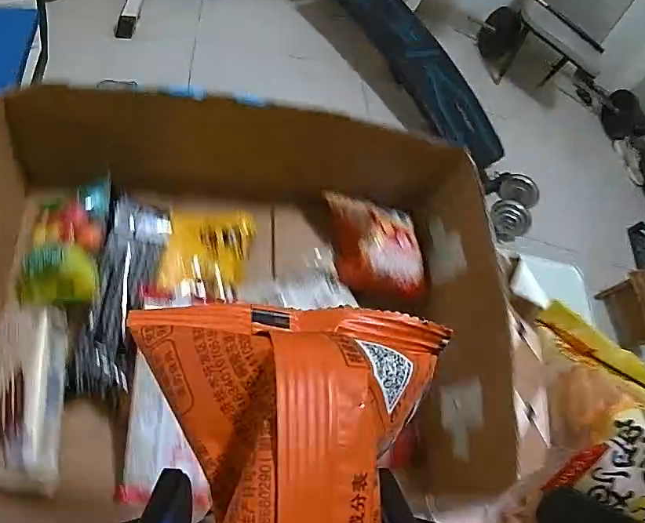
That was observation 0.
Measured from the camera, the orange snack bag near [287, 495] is 0.08 meters away.
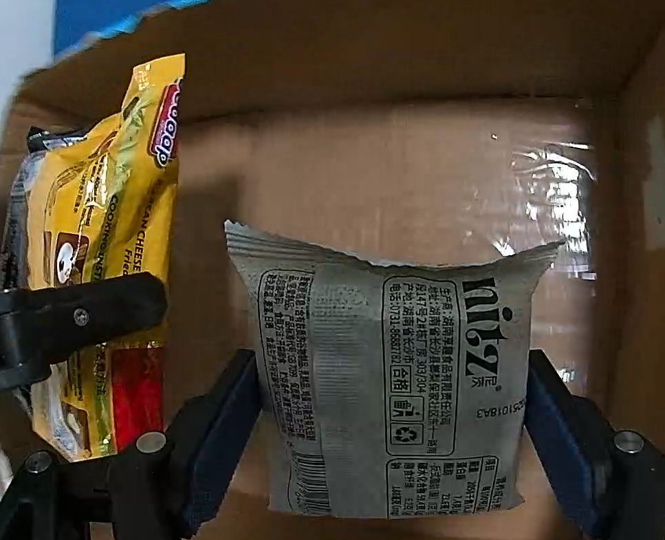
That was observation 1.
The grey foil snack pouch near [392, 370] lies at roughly 0.09 meters from the camera.
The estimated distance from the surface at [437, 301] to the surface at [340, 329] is 0.02 meters.
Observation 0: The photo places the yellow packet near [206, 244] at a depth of 0.34 meters.
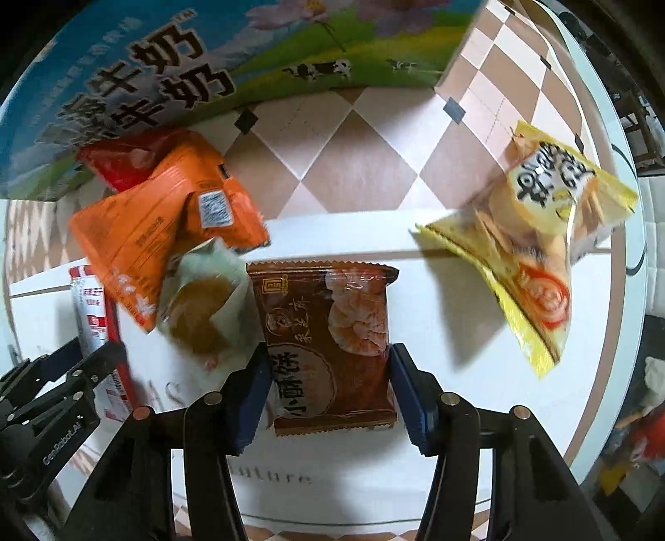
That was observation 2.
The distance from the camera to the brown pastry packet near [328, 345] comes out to 0.11 meters.
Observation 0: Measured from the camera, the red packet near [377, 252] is 0.35 meters away.
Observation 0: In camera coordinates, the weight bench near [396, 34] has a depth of 1.52 meters.
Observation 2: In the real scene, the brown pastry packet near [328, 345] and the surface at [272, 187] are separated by 0.08 meters, point to point.
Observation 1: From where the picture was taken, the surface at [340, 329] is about 0.09 meters away.
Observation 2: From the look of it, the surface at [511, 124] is 0.11 meters from the camera.
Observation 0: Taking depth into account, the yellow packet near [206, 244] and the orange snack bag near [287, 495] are 0.27 meters apart.
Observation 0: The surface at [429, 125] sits 1.51 meters from the camera.
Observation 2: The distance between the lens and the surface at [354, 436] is 0.14 meters.
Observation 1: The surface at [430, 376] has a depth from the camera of 0.09 meters.
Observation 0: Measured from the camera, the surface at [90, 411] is 0.28 meters away.
